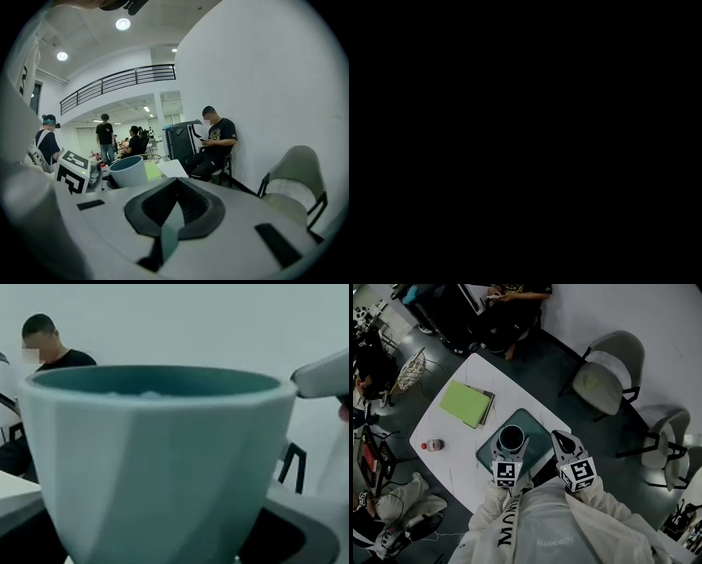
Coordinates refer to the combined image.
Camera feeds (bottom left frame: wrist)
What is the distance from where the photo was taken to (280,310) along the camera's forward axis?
89.3cm

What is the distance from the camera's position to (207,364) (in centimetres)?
103.6

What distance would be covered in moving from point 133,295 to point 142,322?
168mm

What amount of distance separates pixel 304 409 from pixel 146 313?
3.320ft

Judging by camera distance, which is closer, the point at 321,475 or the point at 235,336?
the point at 235,336

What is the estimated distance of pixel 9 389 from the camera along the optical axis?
3.496 feet

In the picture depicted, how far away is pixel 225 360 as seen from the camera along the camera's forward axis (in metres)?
1.017

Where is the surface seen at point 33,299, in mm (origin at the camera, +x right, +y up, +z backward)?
(-968, 832, -1027)

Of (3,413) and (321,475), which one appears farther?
(321,475)

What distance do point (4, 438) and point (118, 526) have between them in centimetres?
137.2

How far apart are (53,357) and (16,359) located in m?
0.585

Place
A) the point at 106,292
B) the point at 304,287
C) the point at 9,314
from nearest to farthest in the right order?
the point at 304,287, the point at 106,292, the point at 9,314

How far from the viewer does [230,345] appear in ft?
3.239

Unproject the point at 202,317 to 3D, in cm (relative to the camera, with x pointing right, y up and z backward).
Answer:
(15.4, 54.3, -95.6)

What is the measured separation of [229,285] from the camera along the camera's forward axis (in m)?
0.884

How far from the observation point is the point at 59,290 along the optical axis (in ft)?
3.242

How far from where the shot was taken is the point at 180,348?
1.024 metres
